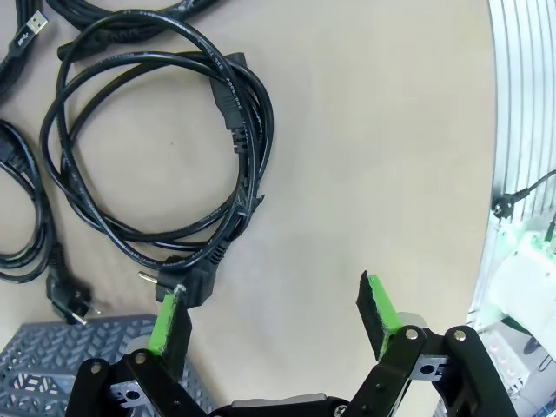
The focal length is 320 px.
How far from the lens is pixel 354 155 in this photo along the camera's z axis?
0.213 meters

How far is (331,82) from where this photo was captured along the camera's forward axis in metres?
0.191

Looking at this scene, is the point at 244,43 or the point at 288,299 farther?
the point at 288,299

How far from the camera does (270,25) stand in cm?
17.2

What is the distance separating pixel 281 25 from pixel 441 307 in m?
0.296

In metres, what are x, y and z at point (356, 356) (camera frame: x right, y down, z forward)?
(0.082, 0.150, 0.301)

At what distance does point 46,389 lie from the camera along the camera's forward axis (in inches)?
6.44

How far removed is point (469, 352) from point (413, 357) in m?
0.020

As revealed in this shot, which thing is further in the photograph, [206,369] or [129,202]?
[206,369]

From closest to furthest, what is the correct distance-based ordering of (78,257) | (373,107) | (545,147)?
(373,107)
(78,257)
(545,147)

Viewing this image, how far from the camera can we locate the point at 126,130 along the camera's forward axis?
18.8 centimetres

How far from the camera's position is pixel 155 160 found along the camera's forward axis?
7.84 inches

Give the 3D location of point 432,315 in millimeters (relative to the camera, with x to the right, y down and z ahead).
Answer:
(160, 107, 290)

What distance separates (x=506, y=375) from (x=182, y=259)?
1896mm

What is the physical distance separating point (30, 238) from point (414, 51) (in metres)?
0.334

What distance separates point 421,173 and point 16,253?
0.352 metres

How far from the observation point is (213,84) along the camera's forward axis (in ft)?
0.559

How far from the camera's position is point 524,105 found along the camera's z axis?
352 millimetres

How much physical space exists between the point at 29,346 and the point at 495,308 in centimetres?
71.0

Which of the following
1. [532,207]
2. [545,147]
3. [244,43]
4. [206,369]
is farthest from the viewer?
[532,207]

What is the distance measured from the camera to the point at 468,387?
0.071 metres

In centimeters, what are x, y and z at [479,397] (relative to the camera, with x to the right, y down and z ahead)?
(5.5, 5.1, 6.3)

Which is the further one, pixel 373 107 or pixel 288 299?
pixel 288 299
